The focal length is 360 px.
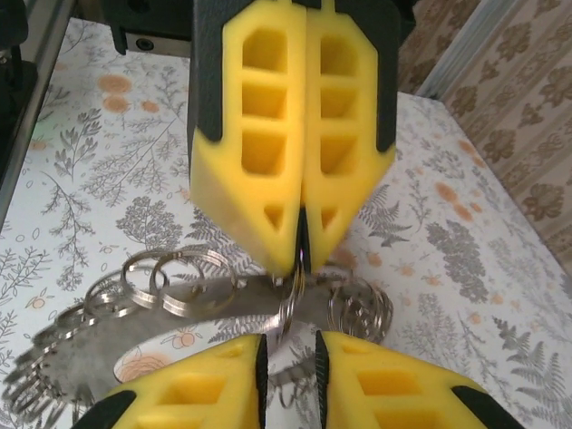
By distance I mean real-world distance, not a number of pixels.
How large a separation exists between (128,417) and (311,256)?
0.159ft

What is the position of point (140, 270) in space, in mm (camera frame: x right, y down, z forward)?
(-127, 49, 309)

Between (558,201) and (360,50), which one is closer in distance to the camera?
(360,50)

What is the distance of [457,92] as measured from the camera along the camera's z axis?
30.88 inches

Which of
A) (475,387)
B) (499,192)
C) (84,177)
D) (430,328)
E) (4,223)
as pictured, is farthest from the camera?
(499,192)

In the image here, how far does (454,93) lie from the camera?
31.19 inches

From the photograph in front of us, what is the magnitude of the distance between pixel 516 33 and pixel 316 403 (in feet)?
2.456

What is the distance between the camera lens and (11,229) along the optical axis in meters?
0.292

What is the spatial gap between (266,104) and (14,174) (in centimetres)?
34.3

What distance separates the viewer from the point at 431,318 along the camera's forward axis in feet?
1.267

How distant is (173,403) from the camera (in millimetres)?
68

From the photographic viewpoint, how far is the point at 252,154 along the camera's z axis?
86 mm

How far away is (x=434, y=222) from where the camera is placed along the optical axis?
494mm

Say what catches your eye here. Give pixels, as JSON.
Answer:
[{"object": "silver split keyring", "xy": [290, 302]}]

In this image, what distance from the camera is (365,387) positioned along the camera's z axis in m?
0.070

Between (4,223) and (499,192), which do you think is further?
(499,192)

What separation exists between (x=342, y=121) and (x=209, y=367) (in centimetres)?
6.4

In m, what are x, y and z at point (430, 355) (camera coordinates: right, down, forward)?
(0.147, 0.143, 0.357)
